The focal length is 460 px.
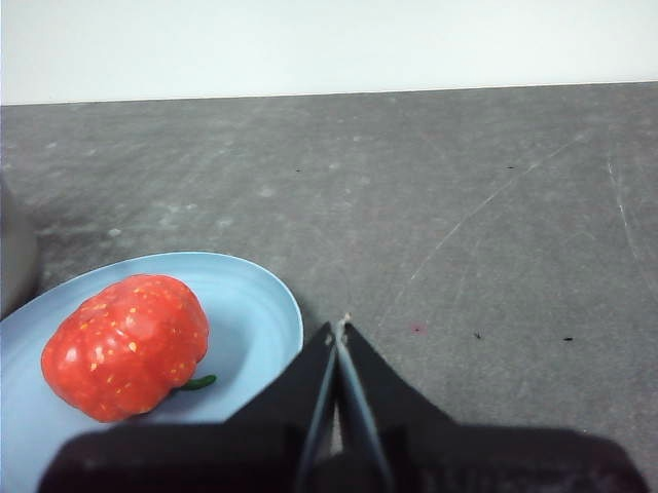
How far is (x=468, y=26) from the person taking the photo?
66.6 cm

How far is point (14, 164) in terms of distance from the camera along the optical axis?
0.586 meters

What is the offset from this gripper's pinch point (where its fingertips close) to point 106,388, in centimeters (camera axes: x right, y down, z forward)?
(-10.9, 4.2, 8.7)

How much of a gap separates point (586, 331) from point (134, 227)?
1.241ft

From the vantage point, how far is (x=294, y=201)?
0.452 metres

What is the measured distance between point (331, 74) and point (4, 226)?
546 mm

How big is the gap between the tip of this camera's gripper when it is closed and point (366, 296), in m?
0.196

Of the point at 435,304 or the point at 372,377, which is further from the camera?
the point at 435,304

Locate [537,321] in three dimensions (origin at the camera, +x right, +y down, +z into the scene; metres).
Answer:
(0.126, 0.049, 0.294)

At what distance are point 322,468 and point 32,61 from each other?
0.941m

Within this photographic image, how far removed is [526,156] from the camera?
0.493 metres

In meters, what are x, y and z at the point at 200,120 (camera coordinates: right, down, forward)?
(-0.199, -0.182, 0.680)

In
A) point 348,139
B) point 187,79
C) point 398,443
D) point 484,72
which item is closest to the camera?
point 398,443

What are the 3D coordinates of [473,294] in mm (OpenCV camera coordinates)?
(94, 34, 320)

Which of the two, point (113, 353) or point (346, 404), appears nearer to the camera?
point (346, 404)

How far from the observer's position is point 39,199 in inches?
19.55

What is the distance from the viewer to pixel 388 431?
2.78 inches

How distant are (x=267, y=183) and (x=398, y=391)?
1.376ft

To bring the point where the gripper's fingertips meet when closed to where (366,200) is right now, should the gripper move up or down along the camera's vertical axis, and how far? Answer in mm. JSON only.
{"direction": "up", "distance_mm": 68}

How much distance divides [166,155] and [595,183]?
0.477 metres

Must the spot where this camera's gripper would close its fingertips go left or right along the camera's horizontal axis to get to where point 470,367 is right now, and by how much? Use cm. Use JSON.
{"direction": "right", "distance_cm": 7.7}

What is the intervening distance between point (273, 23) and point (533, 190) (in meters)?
0.482

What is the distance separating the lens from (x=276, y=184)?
48.6 centimetres

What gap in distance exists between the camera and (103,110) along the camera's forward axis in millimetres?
767

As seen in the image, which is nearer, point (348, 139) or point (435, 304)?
point (435, 304)

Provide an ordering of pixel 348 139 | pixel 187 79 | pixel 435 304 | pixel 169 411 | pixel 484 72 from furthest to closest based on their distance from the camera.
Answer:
pixel 187 79 → pixel 484 72 → pixel 348 139 → pixel 435 304 → pixel 169 411

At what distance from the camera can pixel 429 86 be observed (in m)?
0.722
